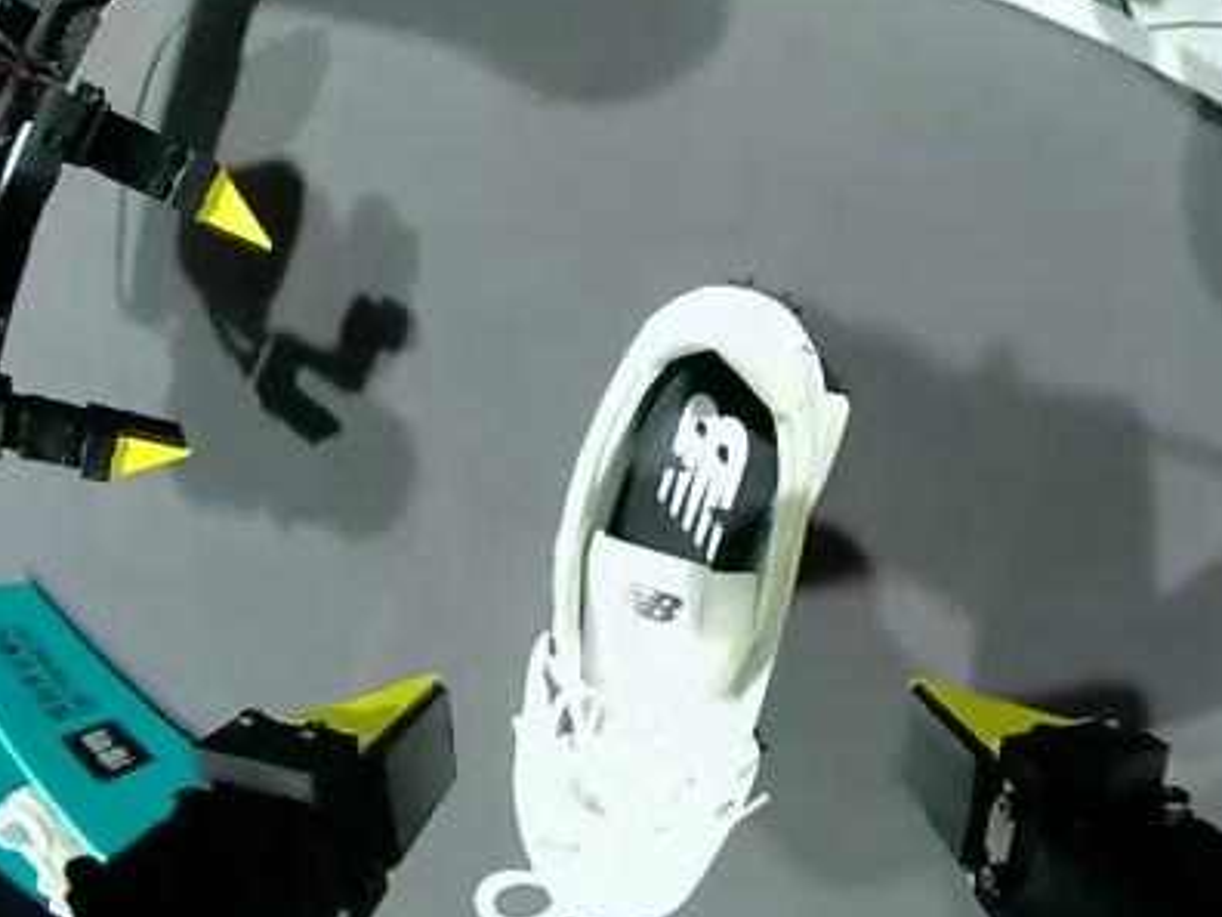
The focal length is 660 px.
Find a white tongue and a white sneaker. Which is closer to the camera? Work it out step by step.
White tongue: at (671, 625), depth ≈ 20.2 cm
White sneaker: at (705, 458), depth ≈ 25.1 cm
Comparison: 20.2 < 25.1
Closer to the camera: white tongue
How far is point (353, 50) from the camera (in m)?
0.32
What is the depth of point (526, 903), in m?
0.30
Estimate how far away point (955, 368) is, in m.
0.29
